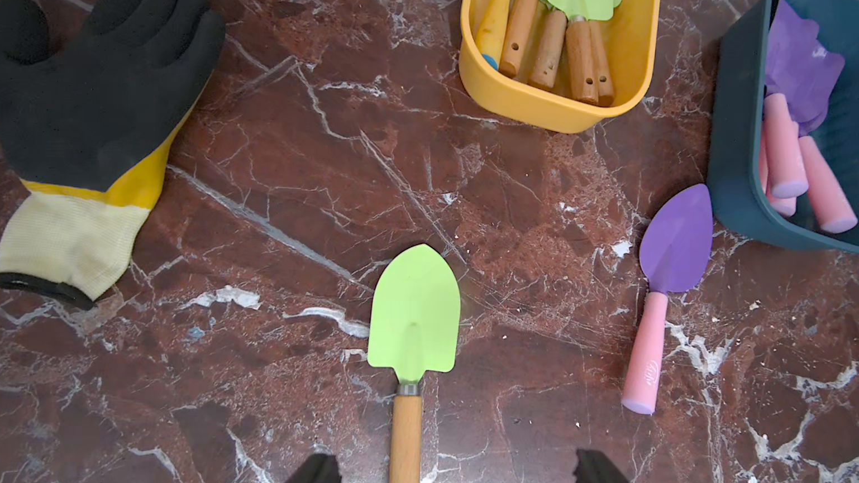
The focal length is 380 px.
**Question:** If the green shovel at x=414, y=315 stays put and the pointed purple shovel at x=676, y=242 is nudged sideways toward it, is the pointed purple shovel at x=676, y=242 nudged left or right?
**Answer:** left

**Question:** Is it false or true that the black glove at x=90, y=100 lies on the side of the pointed purple shovel at x=676, y=242 opposite the left?
**Answer:** false

**Question:** To push the blue box at x=735, y=203 off the nearer of the photo's left and right edges, which side of it do I poke, right or left?
**Answer:** left

**Question:** When the black glove at x=90, y=100 is dragged toward the photo's centre, which side of it trails, right or left?
**Answer:** left

